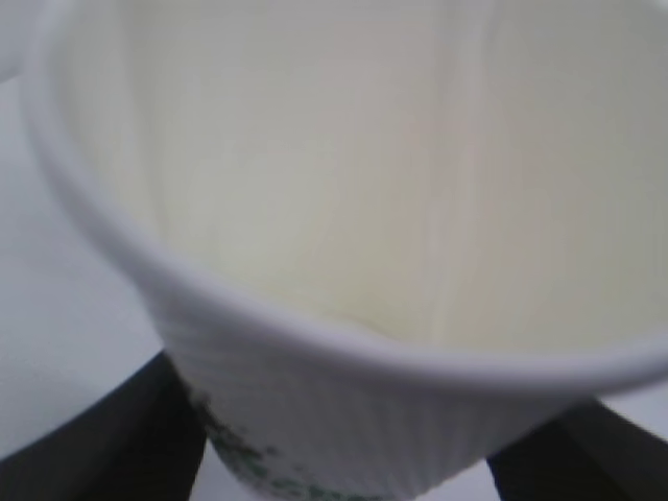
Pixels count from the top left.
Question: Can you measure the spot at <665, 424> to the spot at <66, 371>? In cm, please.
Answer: 27.6 centimeters

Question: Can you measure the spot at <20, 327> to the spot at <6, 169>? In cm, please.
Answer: 15.7 centimeters

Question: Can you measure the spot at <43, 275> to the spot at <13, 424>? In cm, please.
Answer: 9.2 centimeters

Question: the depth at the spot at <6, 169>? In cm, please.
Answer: 36.2 centimeters

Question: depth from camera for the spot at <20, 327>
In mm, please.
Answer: 257 millimeters

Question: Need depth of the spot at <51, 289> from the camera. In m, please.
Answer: 0.276 meters

